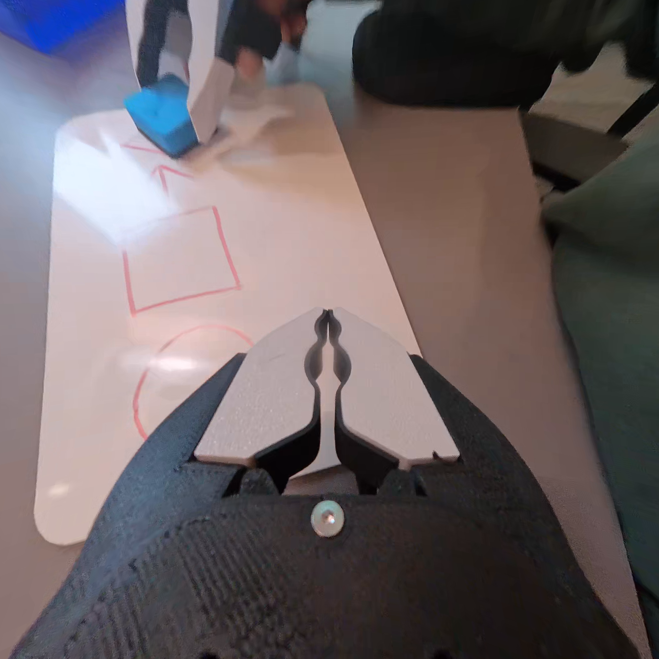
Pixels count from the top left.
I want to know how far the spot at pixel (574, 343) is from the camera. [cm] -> Roughly 18.5 centimetres from the viewpoint.
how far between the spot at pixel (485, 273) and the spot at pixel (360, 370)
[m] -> Best guess: 0.163 metres.
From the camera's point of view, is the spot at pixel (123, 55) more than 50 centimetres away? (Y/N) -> N
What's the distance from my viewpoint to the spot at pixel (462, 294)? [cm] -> 19.6 centimetres, roughly.
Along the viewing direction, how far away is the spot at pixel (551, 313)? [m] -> The depth is 0.193 metres.
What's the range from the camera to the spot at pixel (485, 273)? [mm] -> Roughly 202 millimetres from the viewpoint.
